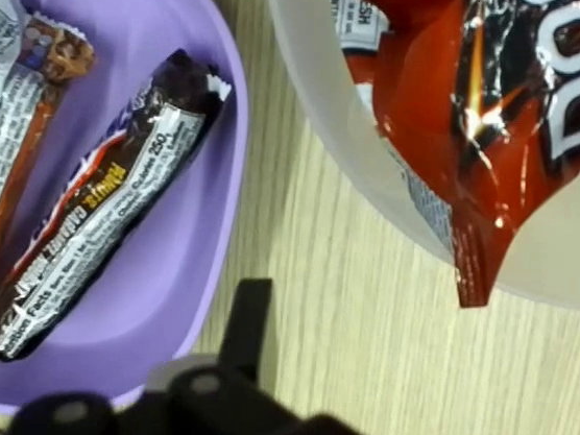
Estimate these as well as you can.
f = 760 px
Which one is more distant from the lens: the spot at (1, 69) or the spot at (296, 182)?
The spot at (296, 182)
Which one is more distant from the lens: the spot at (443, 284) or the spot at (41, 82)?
The spot at (443, 284)
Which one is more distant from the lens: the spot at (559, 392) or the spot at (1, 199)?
The spot at (559, 392)
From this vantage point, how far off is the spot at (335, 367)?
31.5 cm
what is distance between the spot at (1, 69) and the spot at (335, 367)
16.9 cm
